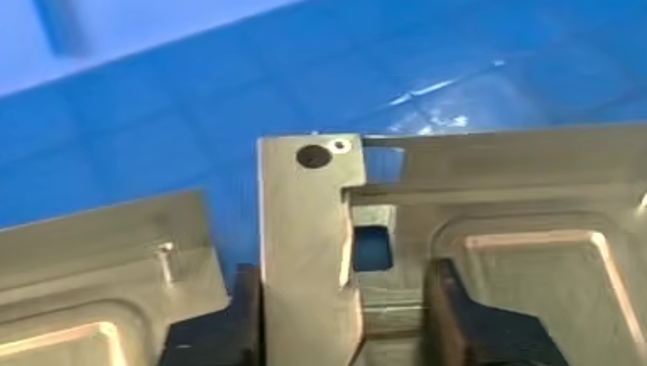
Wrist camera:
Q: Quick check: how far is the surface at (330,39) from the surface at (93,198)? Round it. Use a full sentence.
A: The surface at (93,198) lies at a distance from the surface at (330,39) of about 11 cm.
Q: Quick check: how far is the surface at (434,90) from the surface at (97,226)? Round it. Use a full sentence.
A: The surface at (97,226) lies at a distance from the surface at (434,90) of about 13 cm.
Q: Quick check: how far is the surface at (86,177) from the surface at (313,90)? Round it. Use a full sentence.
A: The surface at (313,90) lies at a distance from the surface at (86,177) of about 8 cm.
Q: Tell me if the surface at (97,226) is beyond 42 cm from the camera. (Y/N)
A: N.
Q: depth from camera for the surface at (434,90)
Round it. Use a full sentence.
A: The surface at (434,90) is at a depth of 26 cm.
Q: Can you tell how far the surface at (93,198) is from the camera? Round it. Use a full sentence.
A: The surface at (93,198) appears at a camera distance of 23 cm.
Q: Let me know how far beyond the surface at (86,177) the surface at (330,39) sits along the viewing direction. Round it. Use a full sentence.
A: Relative to the surface at (86,177), the surface at (330,39) is further back by 4 cm.
